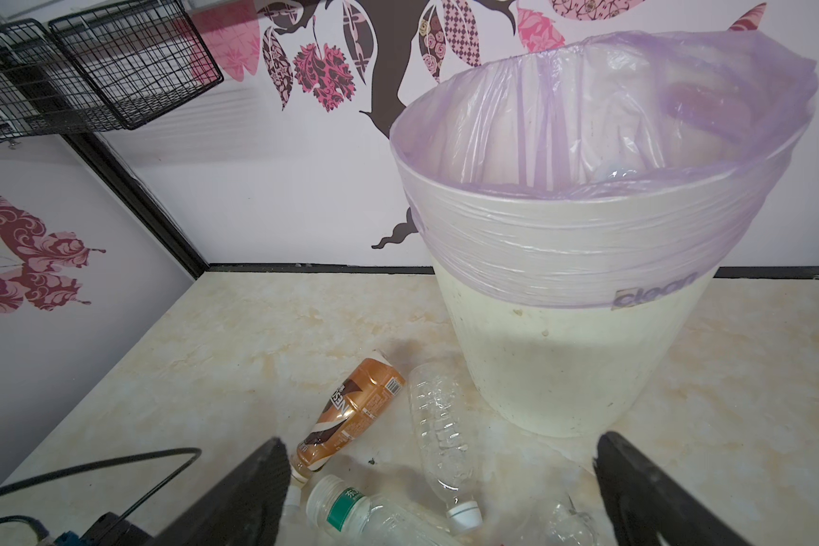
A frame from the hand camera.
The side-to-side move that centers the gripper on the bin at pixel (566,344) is 88 mm right.
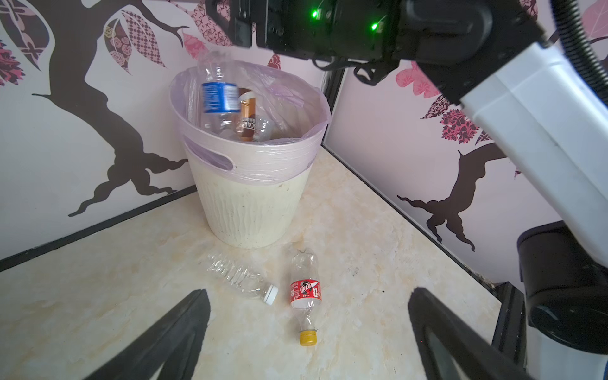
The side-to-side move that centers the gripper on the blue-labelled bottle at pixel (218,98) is 133 mm left.
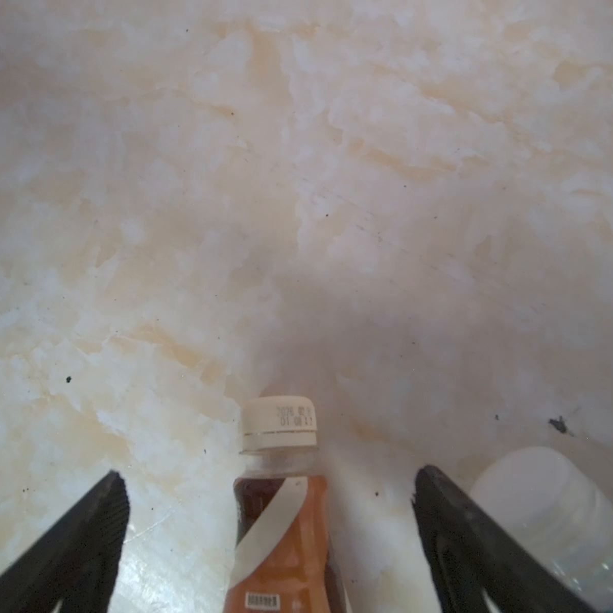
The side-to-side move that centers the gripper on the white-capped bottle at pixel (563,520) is 93 mm right.
